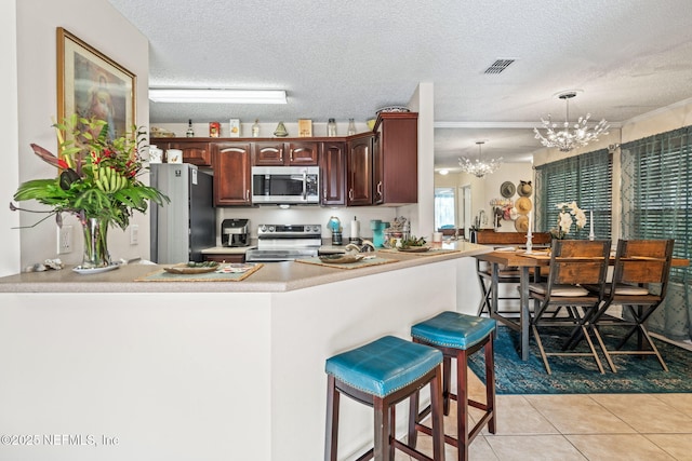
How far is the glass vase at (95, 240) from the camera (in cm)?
149.0
